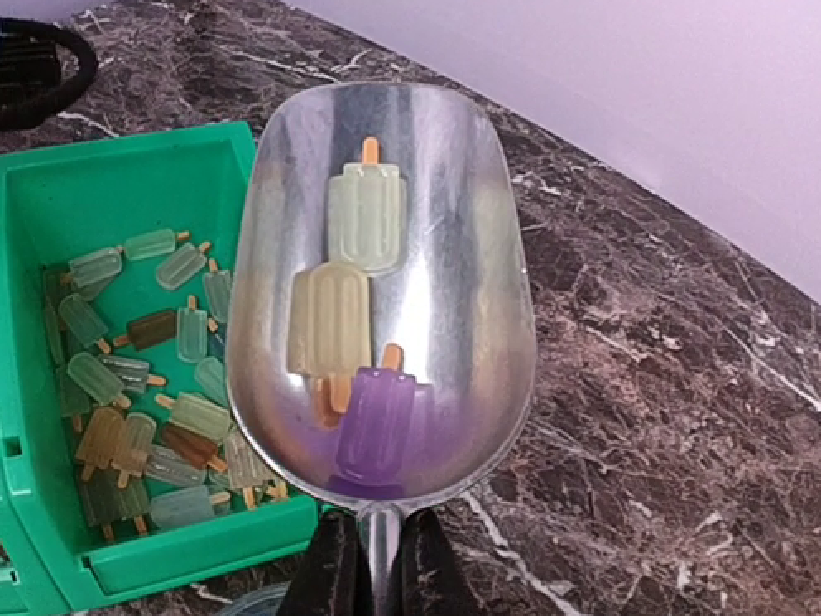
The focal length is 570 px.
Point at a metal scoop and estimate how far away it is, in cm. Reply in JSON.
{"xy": [381, 293], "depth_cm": 10.6}
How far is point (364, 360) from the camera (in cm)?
9.8
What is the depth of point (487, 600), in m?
0.218
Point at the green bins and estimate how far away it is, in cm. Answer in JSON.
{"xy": [110, 161], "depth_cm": 22.7}
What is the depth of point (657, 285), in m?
0.390
